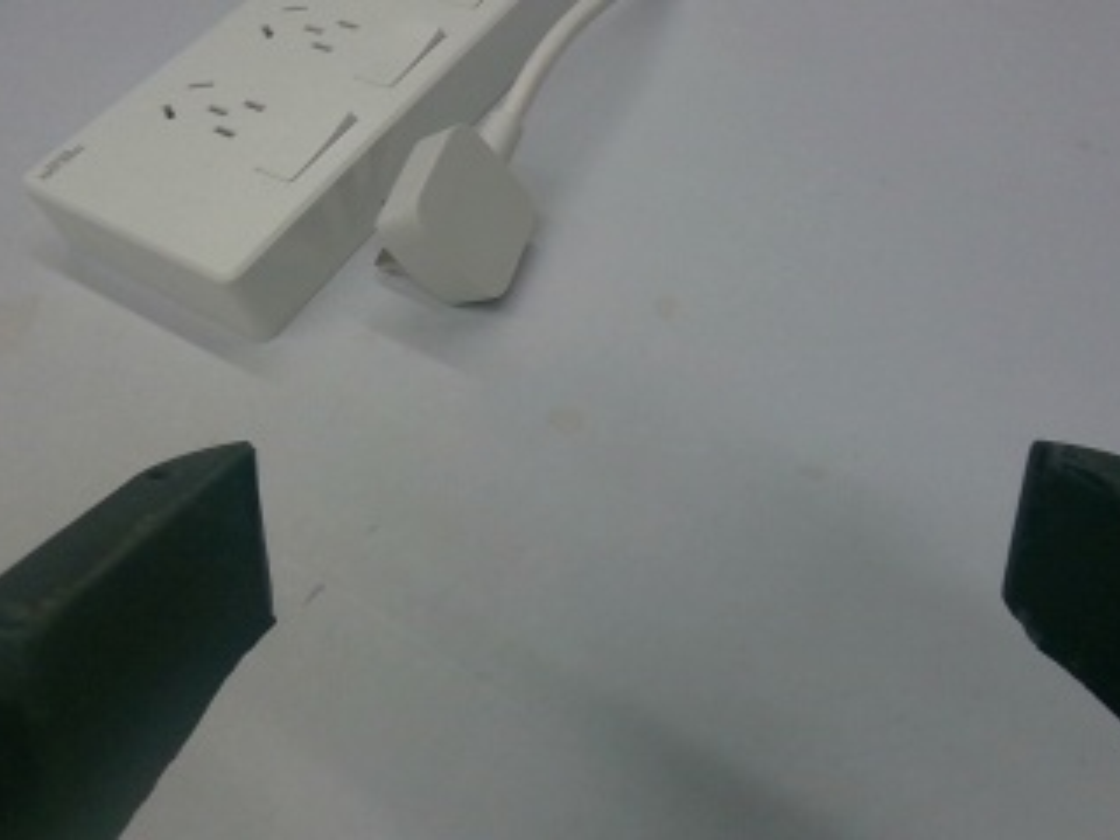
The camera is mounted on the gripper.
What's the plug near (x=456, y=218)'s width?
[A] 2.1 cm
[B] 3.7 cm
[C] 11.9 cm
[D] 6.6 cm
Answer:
B
